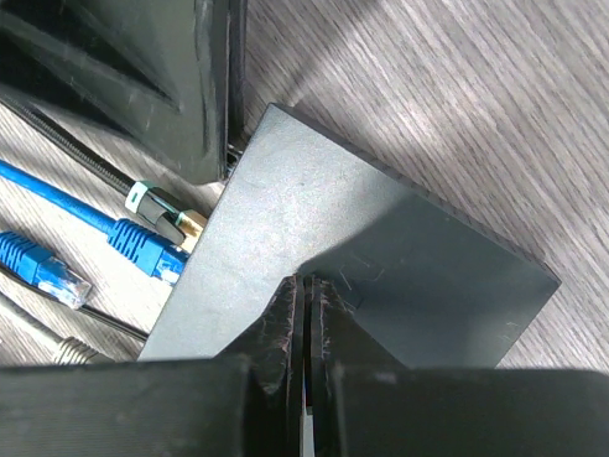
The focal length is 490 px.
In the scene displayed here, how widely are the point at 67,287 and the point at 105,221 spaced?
3.9 centimetres

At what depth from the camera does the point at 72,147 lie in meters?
0.186

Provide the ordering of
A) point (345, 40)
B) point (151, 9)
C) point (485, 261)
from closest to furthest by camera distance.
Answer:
point (151, 9), point (485, 261), point (345, 40)

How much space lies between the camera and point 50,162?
0.199 meters

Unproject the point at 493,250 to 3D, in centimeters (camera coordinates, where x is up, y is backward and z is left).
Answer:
(-0.6, -13.5, -5.3)

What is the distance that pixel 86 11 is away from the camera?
10.6 cm

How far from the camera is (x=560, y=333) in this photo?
0.516 ft

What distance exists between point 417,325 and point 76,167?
14.6 cm

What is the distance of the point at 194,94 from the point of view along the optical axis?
0.125 metres

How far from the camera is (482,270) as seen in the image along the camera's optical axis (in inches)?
5.37

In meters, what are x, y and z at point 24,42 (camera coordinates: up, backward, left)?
(0.043, -0.114, 0.065)

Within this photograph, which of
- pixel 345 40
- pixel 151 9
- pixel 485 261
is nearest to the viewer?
pixel 151 9

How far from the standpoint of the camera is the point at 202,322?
16.4cm

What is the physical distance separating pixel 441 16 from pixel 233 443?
0.484 feet

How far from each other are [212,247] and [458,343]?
8.2 centimetres

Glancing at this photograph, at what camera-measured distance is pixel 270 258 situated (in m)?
0.153

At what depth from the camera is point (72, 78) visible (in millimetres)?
124

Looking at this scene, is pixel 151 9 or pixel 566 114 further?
pixel 566 114

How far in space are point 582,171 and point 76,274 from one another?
0.642ft

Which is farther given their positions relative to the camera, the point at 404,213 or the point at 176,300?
the point at 176,300

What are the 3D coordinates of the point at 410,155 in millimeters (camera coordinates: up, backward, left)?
(24, -160, -35)

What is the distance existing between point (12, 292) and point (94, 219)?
0.220 feet

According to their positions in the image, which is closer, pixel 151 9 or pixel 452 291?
pixel 151 9
